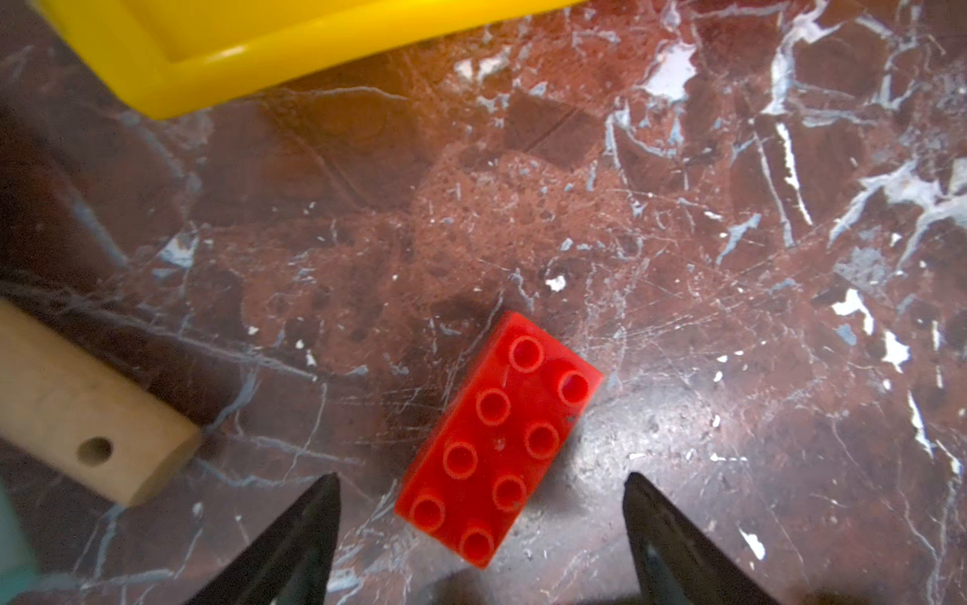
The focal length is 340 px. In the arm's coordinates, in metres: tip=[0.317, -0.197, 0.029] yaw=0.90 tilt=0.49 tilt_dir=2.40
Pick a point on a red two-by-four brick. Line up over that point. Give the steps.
Red two-by-four brick: pixel (481, 463)
Spot straight below the gripper: (478, 492)
Offset right in the picture ≈ 0.001 m
Offset up in the picture ≈ 0.008 m
Picture right, in the arm's axes = (cos(yaw), sin(yaw)) = (cos(0.90), sin(0.90)) = (0.622, 0.783)
Picture up, in the arm's axes = (-sin(yaw), cos(yaw)) = (-0.783, 0.622)
Move = offset right * picture right + offset up * picture up = 0.001 * (0.622, 0.783) + 0.008 * (-0.783, 0.622) = (-0.006, 0.006) m
New position = tip + move = (0.317, -0.197) + (-0.006, 0.006) = (0.311, -0.191) m
Length of the move = sqrt((-0.006)^2 + 0.006^2) = 0.008 m
Lined up to begin with (within 0.02 m)? 0.008 < 0.02, so yes
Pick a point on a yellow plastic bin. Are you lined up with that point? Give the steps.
Yellow plastic bin: pixel (179, 55)
Spot straight below the gripper: (478, 492)
Offset right in the picture ≈ -0.068 m
Offset up in the picture ≈ 0.102 m
Picture right, in the arm's axes = (cos(yaw), sin(yaw)) = (cos(0.90), sin(0.90)) = (0.622, 0.783)
Picture up, in the arm's axes = (-sin(yaw), cos(yaw)) = (-0.783, 0.622)
Move = offset right * picture right + offset up * picture up = -0.068 * (0.622, 0.783) + 0.102 * (-0.783, 0.622) = (-0.122, 0.010) m
New position = tip + move = (0.317, -0.197) + (-0.122, 0.010) = (0.195, -0.187) m
Length of the move = sqrt((-0.122)^2 + 0.010^2) = 0.122 m
Lined up (within 0.02 m)? 0.122 >= 0.02, so no
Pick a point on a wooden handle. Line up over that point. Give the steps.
Wooden handle: pixel (92, 421)
Spot straight below the gripper: (478, 492)
Offset right in the picture ≈ -0.101 m
Offset up in the picture ≈ 0.022 m
Picture right, in the arm's axes = (cos(yaw), sin(yaw)) = (cos(0.90), sin(0.90)) = (0.622, 0.783)
Picture up, in the arm's axes = (-sin(yaw), cos(yaw)) = (-0.783, 0.622)
Move = offset right * picture right + offset up * picture up = -0.101 * (0.622, 0.783) + 0.022 * (-0.783, 0.622) = (-0.080, -0.065) m
New position = tip + move = (0.317, -0.197) + (-0.080, -0.065) = (0.237, -0.262) m
Length of the move = sqrt((-0.080)^2 + (-0.065)^2) = 0.103 m
Lined up to begin with (within 0.02 m)? 0.103 >= 0.02, so no
